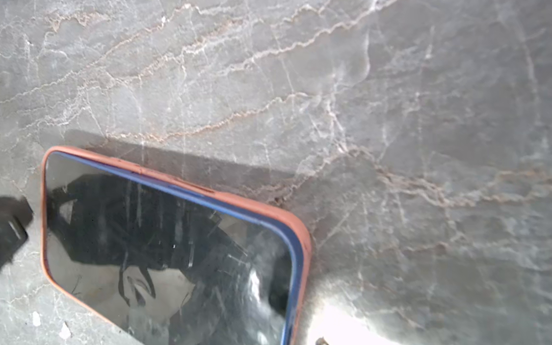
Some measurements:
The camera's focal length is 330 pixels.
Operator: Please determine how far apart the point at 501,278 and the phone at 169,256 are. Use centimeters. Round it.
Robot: 11 cm or so.
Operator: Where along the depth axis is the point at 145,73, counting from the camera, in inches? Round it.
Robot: Depth: 6 in.
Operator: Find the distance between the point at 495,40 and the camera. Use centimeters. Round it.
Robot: Its depth is about 10 cm.
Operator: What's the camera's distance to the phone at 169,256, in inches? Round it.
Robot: 5 in from the camera.
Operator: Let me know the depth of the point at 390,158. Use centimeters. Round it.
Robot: Approximately 11 cm.
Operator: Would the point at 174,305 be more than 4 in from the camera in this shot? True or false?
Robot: true
